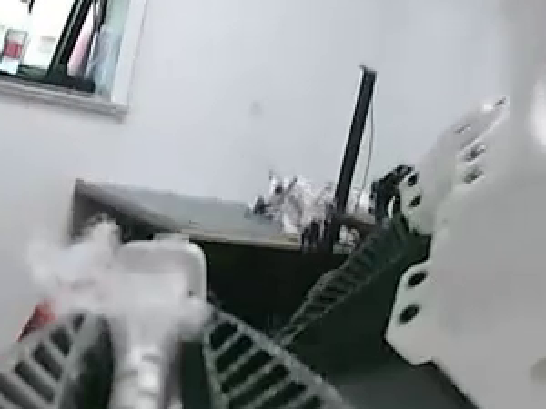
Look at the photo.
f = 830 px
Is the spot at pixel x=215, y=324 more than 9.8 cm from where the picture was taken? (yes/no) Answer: Yes.
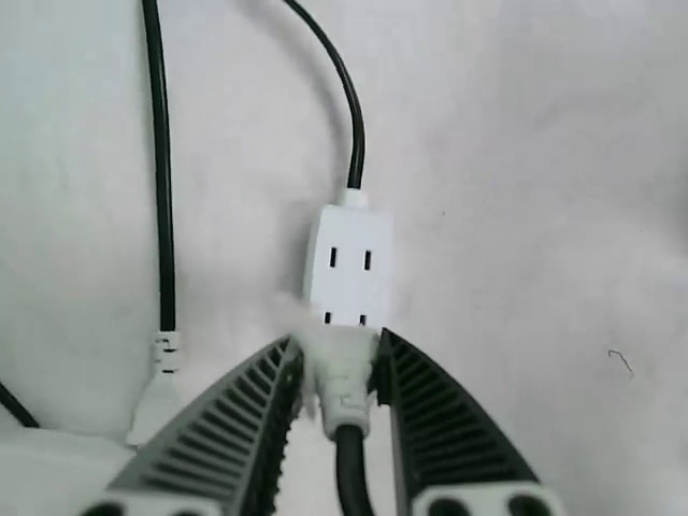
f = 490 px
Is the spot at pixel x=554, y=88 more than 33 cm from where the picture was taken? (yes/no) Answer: No.
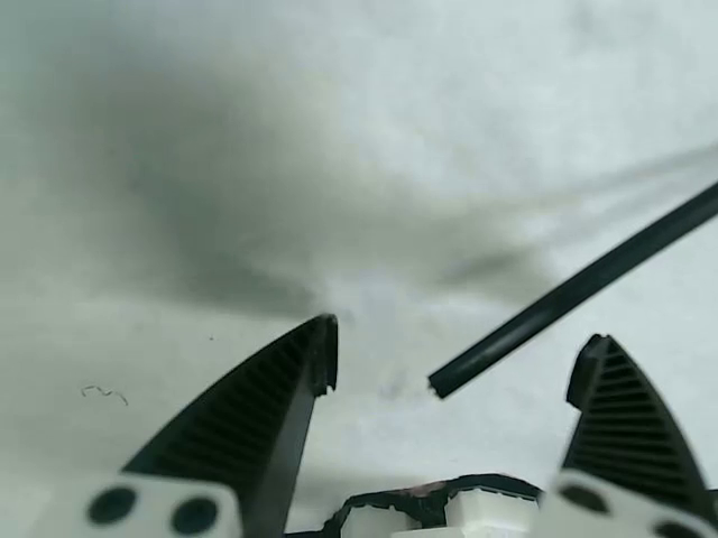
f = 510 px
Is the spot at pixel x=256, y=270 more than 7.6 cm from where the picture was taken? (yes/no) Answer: Yes.
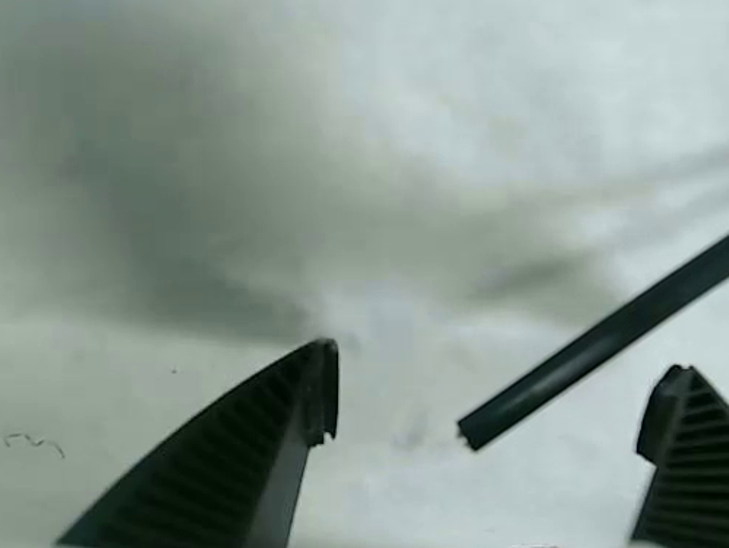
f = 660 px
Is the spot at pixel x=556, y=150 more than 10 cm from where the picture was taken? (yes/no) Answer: Yes.
